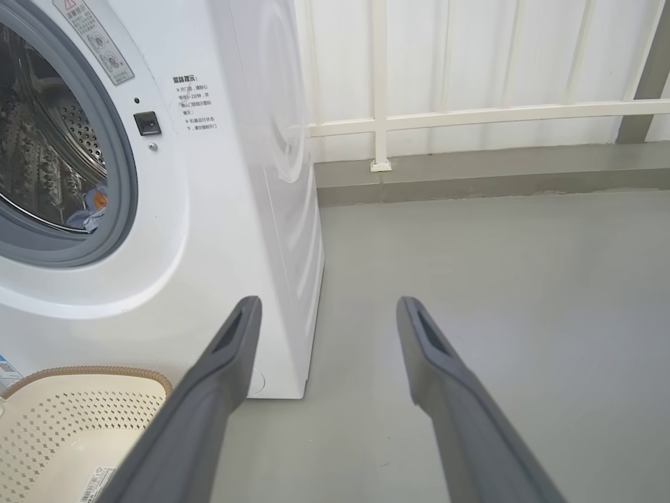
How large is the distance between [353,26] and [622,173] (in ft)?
3.05

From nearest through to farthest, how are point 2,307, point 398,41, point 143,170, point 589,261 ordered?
point 143,170
point 2,307
point 589,261
point 398,41

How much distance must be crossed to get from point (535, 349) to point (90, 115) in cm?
71.6

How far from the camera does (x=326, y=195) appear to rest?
1141 mm

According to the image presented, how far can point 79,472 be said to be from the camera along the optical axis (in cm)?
48.8

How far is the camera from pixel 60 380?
19.26 inches

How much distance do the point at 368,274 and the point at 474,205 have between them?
0.48 metres

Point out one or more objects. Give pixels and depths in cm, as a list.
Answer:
- low grey kerb (535, 174): 111.6 cm
- white railing (500, 112): 108.7 cm

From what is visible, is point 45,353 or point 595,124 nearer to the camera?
point 45,353

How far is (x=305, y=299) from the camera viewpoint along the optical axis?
0.58 metres

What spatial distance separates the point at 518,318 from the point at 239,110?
0.62 m

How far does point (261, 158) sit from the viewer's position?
1.199ft

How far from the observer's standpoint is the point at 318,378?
600 mm

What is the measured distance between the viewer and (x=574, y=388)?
21.52 inches

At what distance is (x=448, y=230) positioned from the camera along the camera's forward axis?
0.98m

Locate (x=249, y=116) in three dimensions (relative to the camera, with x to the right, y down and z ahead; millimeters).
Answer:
(-84, -132, 334)

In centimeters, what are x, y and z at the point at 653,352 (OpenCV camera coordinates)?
(52.8, 16.7, 58.5)

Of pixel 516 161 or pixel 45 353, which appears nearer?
pixel 45 353
